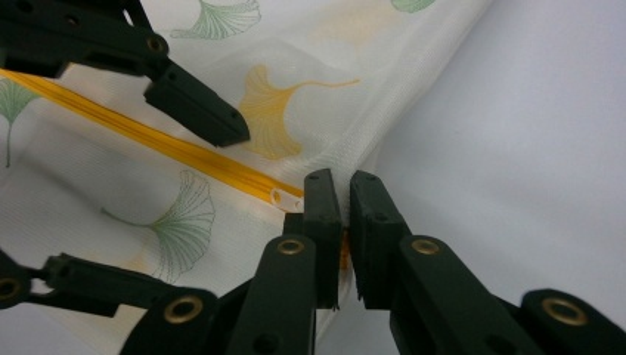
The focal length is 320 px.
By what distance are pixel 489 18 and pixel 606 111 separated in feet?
0.25

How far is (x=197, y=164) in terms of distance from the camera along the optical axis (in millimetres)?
158

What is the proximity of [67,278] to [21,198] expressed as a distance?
0.12 meters

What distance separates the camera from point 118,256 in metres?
0.14

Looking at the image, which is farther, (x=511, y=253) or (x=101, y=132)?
(x=101, y=132)

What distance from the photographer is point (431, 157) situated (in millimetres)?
158

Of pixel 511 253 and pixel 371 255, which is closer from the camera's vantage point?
pixel 371 255

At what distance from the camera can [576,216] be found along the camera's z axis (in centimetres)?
14.4

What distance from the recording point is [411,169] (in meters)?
0.16

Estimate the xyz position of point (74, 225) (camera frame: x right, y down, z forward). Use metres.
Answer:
(-0.115, 0.023, 0.154)

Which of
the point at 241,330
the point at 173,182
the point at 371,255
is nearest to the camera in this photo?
the point at 241,330

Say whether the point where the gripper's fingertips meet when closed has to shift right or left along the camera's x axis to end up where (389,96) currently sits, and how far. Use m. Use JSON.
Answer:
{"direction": "right", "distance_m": 0.022}

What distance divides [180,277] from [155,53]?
8.9 centimetres

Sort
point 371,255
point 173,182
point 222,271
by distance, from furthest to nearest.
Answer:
point 173,182 > point 222,271 > point 371,255

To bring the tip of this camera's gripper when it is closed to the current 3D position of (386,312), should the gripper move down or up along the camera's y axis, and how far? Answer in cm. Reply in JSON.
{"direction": "down", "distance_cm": 5.2}

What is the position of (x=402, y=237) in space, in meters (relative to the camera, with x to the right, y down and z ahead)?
(0.021, 0.014, 0.075)

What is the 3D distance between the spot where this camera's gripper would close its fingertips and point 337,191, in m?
0.007

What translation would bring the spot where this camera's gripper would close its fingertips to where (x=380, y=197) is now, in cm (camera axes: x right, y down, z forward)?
(0.9, -0.1, -2.6)

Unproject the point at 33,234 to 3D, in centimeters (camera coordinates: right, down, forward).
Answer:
(-13.4, 2.7, 15.2)

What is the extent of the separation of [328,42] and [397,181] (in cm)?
8.5

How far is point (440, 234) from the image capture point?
0.15 meters

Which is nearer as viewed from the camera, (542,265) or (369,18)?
(542,265)

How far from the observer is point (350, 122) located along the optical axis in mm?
130

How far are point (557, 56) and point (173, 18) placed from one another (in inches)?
8.69

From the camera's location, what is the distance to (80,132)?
0.17m

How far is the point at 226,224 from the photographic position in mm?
142
